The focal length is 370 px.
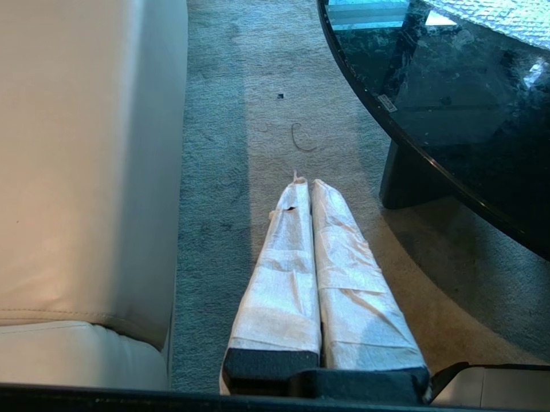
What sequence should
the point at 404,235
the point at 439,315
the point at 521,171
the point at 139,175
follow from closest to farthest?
the point at 521,171 → the point at 139,175 → the point at 439,315 → the point at 404,235

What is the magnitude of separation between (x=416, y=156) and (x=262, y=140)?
0.619 metres

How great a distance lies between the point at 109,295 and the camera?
1.135 feet

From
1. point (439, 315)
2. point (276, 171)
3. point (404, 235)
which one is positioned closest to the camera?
point (439, 315)

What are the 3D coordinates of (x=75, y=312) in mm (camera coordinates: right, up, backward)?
(-176, -95, -325)

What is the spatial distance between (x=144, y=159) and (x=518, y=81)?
1.469 feet

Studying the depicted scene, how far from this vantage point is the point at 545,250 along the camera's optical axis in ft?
1.104

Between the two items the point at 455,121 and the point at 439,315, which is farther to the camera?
the point at 439,315

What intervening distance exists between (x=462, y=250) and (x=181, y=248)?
62.0cm

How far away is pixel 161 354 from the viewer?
51.2 centimetres

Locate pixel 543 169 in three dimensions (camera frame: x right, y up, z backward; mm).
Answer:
(271, 37, -374)

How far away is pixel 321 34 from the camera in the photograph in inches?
46.43

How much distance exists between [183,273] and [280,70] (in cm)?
66.5

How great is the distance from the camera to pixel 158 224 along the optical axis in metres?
0.479

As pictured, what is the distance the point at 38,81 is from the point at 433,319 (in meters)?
0.771

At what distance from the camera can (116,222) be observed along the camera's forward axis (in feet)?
1.224

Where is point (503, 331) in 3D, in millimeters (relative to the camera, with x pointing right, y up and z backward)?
(459, -252, -740)

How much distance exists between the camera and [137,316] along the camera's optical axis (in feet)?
1.297

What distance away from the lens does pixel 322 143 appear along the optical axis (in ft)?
3.161

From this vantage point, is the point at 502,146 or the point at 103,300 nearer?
the point at 103,300

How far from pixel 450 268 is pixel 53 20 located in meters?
0.825

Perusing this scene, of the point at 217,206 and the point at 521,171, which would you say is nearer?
the point at 521,171

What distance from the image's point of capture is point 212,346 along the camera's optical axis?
70.9cm
